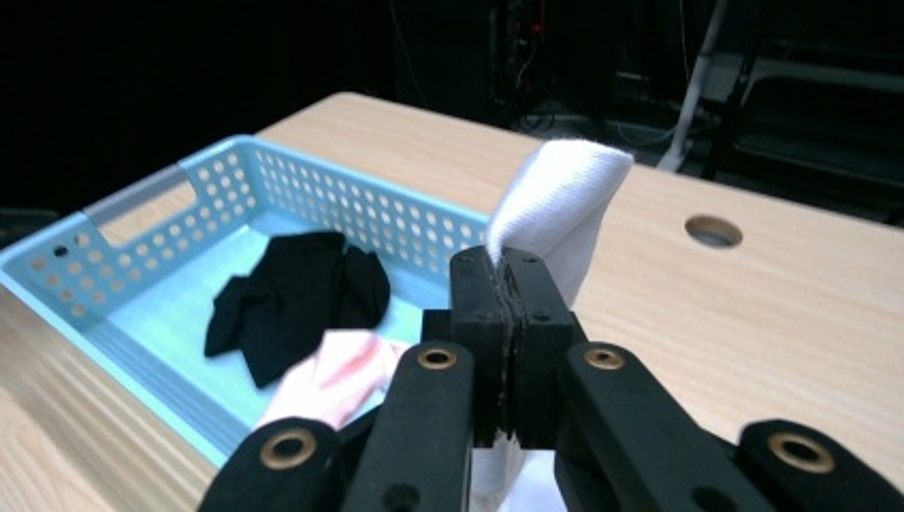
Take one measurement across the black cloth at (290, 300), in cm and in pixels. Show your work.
Real span ≈ 14.3 cm
Opposite edges: (205, 346), (376, 254)
Span in the image = sqrt((376 - 205)^2 + (346 - 254)^2) = 194 px
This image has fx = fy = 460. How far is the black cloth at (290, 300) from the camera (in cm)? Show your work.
Distance from the camera = focal length * real span / span in the image = 460 * 14.3 / 194 = 33.9 cm
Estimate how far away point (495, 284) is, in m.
0.097
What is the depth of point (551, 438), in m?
0.081
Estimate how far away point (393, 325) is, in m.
0.354
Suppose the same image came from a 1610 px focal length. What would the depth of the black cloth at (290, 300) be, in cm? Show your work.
Distance from the camera = focal length * real span / span in the image = 1610 * 14.3 / 194 = 118.7 cm
